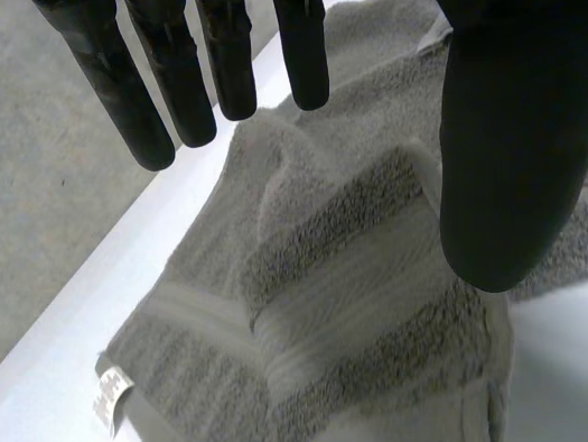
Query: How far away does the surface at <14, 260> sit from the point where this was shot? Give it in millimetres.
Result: 661 millimetres.
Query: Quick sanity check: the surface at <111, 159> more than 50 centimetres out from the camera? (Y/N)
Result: Y
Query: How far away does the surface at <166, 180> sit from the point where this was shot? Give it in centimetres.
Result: Close to 69.1 centimetres.
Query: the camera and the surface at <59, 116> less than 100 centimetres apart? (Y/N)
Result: Y
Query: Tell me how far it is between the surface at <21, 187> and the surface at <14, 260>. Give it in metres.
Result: Around 0.110 metres, point to point.
